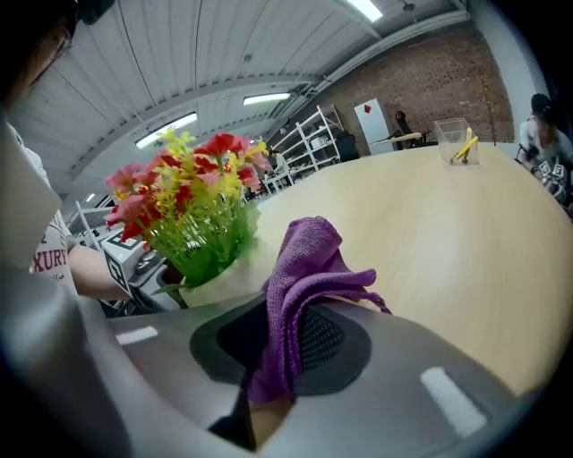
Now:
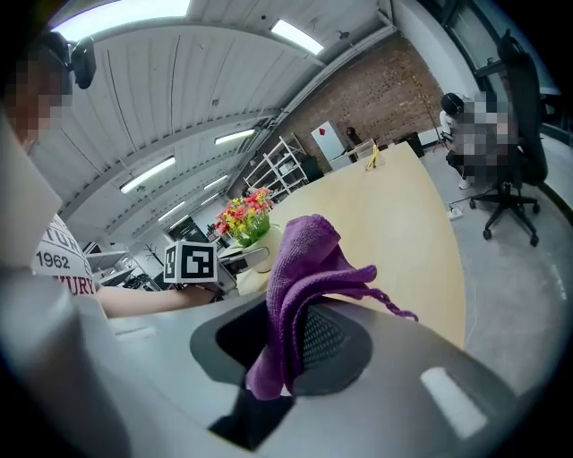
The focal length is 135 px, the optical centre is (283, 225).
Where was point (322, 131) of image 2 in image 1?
[367, 109]
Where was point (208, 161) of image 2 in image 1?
[234, 122]
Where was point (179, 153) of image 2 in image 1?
[203, 110]
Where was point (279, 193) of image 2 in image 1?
[306, 169]
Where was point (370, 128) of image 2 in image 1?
[421, 119]
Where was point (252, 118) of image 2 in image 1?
[290, 81]
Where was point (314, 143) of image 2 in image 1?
[356, 120]
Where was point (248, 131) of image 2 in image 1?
[283, 95]
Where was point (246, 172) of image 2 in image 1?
[275, 140]
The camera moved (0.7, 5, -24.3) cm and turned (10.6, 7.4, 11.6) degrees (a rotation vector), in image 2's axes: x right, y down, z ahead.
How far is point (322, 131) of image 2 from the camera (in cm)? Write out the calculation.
Match in image 1: (367, 109)
Lens distortion: too large to triangulate
Depth ≈ 280.4 cm
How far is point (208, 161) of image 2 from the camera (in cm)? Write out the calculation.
Match in image 1: (234, 122)
Lens distortion: too large to triangulate
Depth ≈ 402.0 cm
